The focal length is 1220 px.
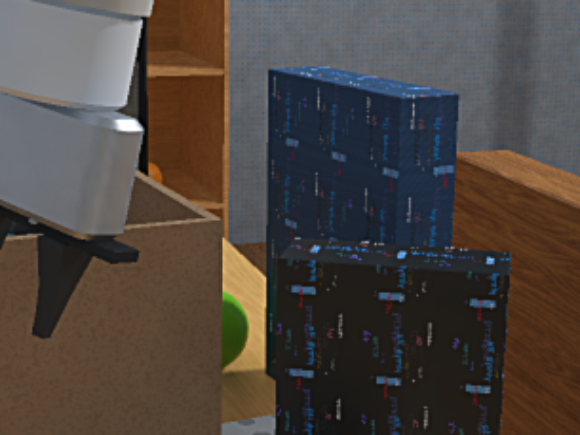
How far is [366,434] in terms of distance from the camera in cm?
81.4

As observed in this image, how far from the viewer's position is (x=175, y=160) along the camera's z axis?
2.395 meters

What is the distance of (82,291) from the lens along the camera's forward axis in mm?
777

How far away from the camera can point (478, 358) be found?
78.6 centimetres

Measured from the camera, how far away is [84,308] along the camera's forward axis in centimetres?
78.0

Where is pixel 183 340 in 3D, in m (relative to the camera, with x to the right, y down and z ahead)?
(-0.072, 0.083, 0.816)

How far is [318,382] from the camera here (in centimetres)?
81.2

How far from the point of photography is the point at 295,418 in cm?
82.2

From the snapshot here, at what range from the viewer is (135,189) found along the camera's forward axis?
3.094 feet

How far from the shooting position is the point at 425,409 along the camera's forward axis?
2.629ft
